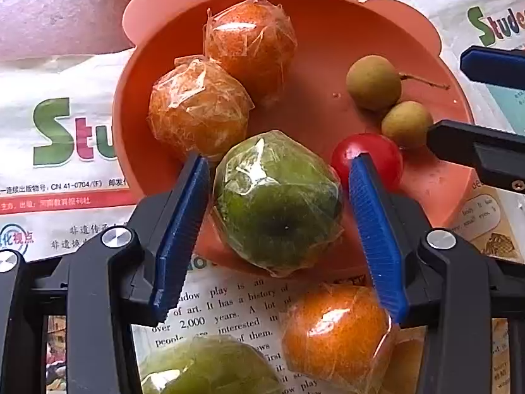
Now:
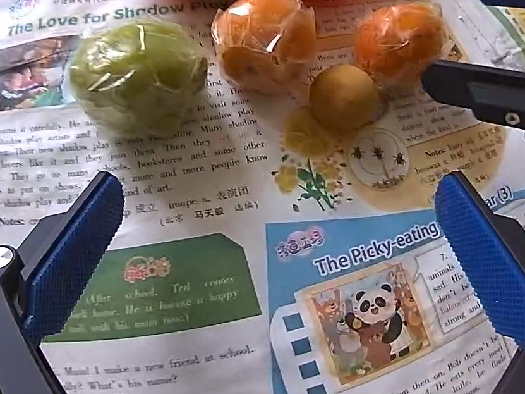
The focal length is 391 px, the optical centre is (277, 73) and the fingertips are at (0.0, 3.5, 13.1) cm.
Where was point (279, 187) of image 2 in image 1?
out of view
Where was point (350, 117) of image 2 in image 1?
[415, 379]
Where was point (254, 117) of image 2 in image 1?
[318, 389]
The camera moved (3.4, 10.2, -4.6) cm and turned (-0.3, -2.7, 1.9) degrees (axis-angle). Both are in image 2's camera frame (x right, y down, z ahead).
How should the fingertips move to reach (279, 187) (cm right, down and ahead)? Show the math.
In image 1: out of view, so can't triangulate
Depth by eye: about 14.3 cm
Right of the camera = (x - centre x) * depth / focal length = (279 - 277) * 14.3 / 391 = 0.1 cm
Down from the camera = (y - centre y) * depth / focal length = (187 - 73) * 14.3 / 391 = 4.2 cm
From the fingertips = (right, down, depth) - fingertips = (0.1, 4.2, 14.3) - (0.0, 3.5, 13.1) = (0.1, 0.7, 1.2) cm
If I closed now, would that point be between the fingertips? maybe
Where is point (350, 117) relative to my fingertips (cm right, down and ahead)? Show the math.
In image 1: (415, 379)
Lens distortion: too large to triangulate
Depth by eye: about 14.5 cm
Right of the camera = (x - centre x) * depth / focal length = (350 - 277) * 14.5 / 391 = 2.7 cm
Down from the camera = (y - centre y) * depth / focal length = (117 - 73) * 14.5 / 391 = 1.6 cm
From the fingertips = (right, down, depth) - fingertips = (2.7, 1.6, 14.5) - (0.0, 3.5, 13.1) = (2.7, -1.9, 1.4) cm
If I closed now, would that point be between the fingertips? no
